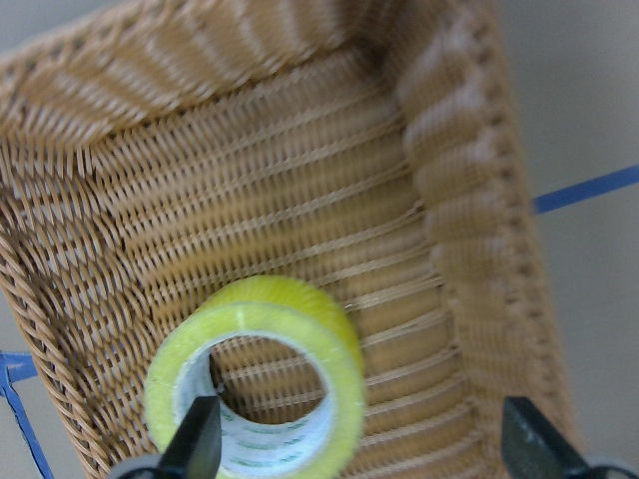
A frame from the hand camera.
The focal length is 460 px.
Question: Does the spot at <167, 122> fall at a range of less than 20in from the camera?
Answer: Yes

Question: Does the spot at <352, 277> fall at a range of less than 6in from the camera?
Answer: No

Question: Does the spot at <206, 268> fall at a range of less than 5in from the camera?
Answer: No

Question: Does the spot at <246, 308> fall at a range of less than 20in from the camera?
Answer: Yes

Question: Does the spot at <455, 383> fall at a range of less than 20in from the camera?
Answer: Yes

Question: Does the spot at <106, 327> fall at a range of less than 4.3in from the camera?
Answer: No

